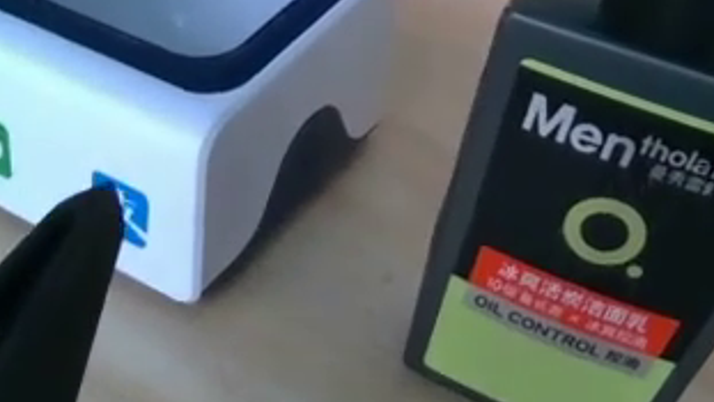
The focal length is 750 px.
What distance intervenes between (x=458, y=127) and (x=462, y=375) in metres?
0.125

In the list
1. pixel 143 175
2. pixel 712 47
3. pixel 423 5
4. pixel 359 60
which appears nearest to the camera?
pixel 712 47

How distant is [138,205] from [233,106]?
0.034m

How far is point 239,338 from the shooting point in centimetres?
18.6

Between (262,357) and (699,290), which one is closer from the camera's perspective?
(699,290)

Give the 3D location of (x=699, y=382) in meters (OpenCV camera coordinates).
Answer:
(0.092, 0.049, 0.199)

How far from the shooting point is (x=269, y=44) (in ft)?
0.625

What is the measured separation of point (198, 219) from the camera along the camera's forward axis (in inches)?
6.90

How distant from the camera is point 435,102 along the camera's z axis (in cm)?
29.4

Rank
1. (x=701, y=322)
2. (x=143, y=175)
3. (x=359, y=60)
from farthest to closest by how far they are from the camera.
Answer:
1. (x=359, y=60)
2. (x=143, y=175)
3. (x=701, y=322)

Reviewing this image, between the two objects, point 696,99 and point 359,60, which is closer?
point 696,99

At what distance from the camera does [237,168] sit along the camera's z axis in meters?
0.182

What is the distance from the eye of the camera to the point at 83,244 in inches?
3.90

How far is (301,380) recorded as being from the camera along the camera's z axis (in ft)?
0.587

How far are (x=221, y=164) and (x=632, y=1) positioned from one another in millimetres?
95

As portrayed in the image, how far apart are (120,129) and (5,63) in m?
0.032

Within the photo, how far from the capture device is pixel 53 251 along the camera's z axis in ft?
0.317

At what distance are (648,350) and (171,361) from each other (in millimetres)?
108

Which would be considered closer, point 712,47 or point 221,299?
point 712,47

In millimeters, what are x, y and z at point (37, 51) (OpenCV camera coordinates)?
(-74, -34, 175)

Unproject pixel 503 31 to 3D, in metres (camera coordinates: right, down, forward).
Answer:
(0.025, -0.029, 0.131)

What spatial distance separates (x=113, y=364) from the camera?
0.175 m

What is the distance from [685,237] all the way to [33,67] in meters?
0.145
